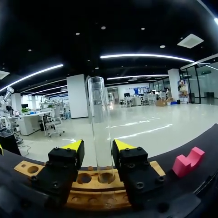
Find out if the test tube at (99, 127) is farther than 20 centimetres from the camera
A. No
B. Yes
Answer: A
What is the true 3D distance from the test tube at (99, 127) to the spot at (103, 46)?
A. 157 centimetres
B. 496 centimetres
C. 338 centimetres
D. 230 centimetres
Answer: C
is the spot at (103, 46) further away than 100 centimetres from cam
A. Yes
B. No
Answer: A
